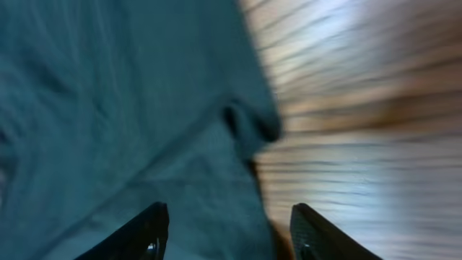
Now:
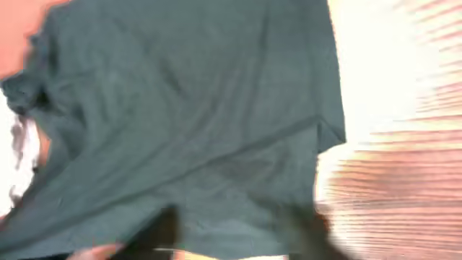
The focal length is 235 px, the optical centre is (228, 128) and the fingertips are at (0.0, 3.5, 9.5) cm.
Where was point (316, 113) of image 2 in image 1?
[223, 91]
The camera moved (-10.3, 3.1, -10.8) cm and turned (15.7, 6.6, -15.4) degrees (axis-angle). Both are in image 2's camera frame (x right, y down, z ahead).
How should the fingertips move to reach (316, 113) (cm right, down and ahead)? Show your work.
Match in image 1: (223, 91)
Lens distortion: small
Without the rotation = (223, 91) rotated by (-15.7, -6.6, 15.4) degrees = (197, 151)
Shift in x = 197 - 316 = -119 px
Pixels from centre = 197 - 228 = -31 px
Depth = (focal length * move right - pixels from centre * move ahead) / shift = (235 * (-10.3) - (-31) * (-10.8)) / (-119) = (-2420.5 - 334.8) / (-119) = -2755.3 / (-119) = 23.2 cm
Right of the camera = (x - centre x) * depth / focal length = (316 - 228) * 23.2 / 235 = 8.7 cm
Down from the camera = (y - centre y) * depth / focal length = (113 - 128) * 23.2 / 235 = -1.5 cm
Offset = (right, down, depth) - fingertips = (8.7, -1.5, 23.2) - (0.0, 3.5, 9.5) = (8.7, -5.0, 13.7) cm
If I closed now, would that point be between the fingertips? no
